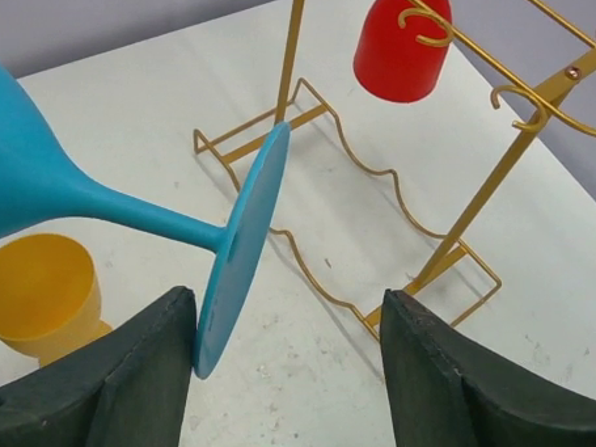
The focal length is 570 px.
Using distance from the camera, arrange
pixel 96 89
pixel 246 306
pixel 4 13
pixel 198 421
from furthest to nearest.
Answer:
pixel 96 89 > pixel 4 13 > pixel 246 306 > pixel 198 421

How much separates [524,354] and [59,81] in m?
0.630

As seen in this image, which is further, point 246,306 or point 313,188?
point 313,188

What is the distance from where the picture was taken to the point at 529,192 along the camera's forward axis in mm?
711

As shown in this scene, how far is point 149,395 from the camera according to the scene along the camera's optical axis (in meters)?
0.103

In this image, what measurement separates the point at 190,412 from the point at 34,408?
0.490 metres

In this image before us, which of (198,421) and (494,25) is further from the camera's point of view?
(494,25)

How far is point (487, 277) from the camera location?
2.110ft

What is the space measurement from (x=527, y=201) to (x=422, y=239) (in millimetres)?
155

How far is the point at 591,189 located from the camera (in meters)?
0.729

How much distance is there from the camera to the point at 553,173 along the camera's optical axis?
73.1 cm

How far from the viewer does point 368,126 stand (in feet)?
2.400

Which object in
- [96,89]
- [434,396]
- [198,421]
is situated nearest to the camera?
[434,396]

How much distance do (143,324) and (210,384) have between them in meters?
0.457

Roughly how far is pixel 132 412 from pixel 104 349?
1.3cm

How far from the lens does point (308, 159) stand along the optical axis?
0.693m

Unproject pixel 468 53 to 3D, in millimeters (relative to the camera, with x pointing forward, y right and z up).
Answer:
(815, 245, 244)

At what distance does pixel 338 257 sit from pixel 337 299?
0.051 m

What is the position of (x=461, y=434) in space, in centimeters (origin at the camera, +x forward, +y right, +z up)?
(7.9, 2.3, -2.9)

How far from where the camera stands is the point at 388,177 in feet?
2.277

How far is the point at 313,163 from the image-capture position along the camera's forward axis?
69.1 centimetres

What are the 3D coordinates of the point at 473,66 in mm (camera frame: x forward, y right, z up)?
(812, 251, 225)

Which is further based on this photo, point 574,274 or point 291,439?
point 574,274
